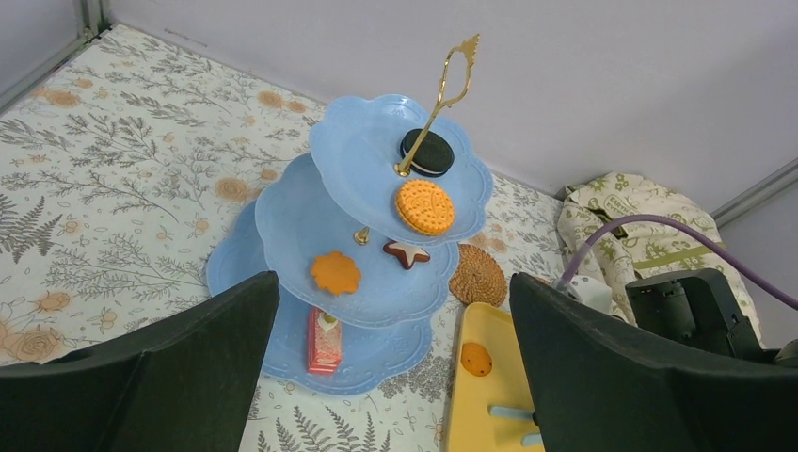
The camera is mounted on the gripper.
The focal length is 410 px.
A graduated filter darkens the photo progressively toward its bottom edge. Which of the top tier or the orange biscuit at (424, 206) gets darkened more?
[A] the orange biscuit
[B] the top tier
A
If y increases upward from the bottom of the image, is the y of the top tier minus the y of the orange biscuit positive or negative?
[A] negative
[B] positive
B
